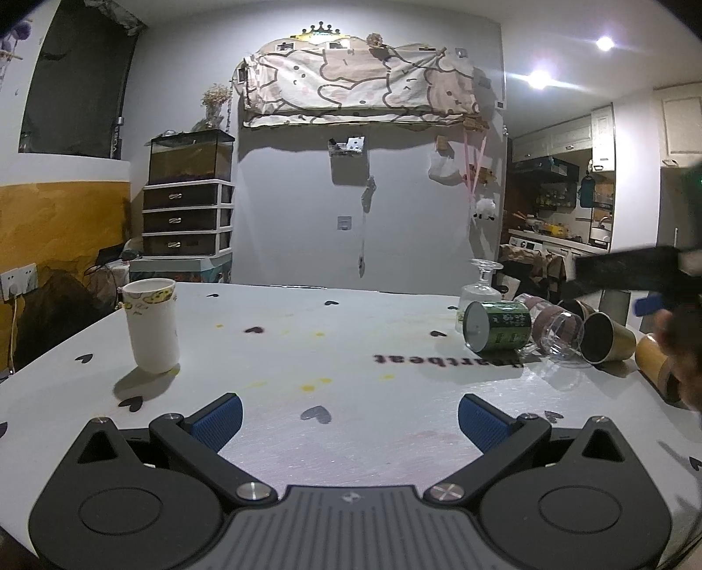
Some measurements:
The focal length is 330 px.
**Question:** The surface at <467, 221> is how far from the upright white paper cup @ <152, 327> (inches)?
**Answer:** 48.8 in

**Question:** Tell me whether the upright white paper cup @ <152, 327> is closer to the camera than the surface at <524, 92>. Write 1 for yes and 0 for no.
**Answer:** 1

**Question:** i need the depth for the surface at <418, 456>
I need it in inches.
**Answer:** 9.7 in

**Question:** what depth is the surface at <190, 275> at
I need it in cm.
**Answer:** 102.6 cm

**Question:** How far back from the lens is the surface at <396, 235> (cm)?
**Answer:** 127.6 cm

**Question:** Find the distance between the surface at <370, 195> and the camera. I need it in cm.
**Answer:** 122.5 cm

